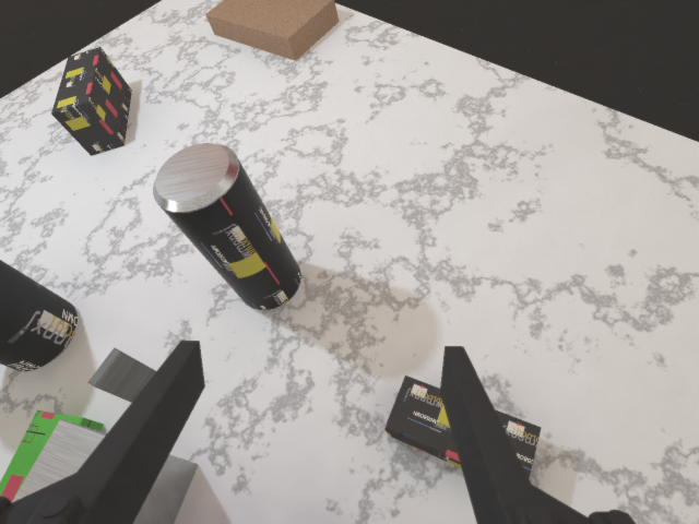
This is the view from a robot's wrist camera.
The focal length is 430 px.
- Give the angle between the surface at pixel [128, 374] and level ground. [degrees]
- ~90°
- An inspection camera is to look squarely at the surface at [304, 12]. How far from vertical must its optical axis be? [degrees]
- ~0°
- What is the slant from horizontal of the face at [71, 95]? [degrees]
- ~0°
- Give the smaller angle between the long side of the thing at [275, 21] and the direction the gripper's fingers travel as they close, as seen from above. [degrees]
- ~37°
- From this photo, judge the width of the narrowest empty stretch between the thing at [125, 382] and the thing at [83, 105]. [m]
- ~0.295 m
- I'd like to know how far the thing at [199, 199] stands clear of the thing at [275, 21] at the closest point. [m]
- ~0.282 m
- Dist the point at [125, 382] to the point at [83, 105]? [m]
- ~0.314 m
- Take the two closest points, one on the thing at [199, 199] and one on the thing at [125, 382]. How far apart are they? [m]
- ~0.081 m
